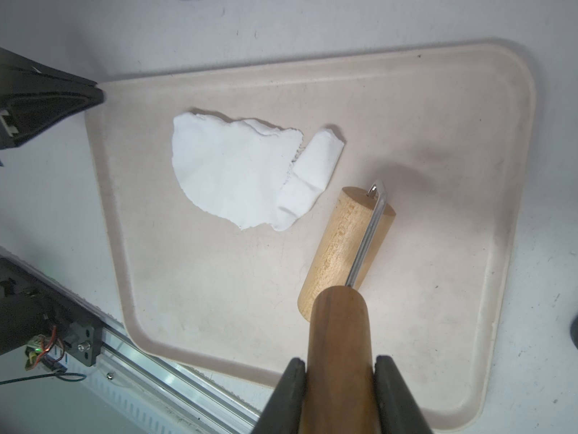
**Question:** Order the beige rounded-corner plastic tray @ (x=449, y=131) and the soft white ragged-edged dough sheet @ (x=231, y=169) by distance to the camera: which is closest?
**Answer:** The beige rounded-corner plastic tray is closer.

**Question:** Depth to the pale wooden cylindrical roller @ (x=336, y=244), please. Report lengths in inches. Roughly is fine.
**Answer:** Estimated at 6 in.

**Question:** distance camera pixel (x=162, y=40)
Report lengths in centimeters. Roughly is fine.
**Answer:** Roughly 24 cm.

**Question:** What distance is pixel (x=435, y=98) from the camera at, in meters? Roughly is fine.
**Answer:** Roughly 0.16 m from the viewpoint.

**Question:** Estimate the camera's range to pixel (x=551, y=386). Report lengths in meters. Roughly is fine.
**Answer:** Somewhere near 0.16 m.

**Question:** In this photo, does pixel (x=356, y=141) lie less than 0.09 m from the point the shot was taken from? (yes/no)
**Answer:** no

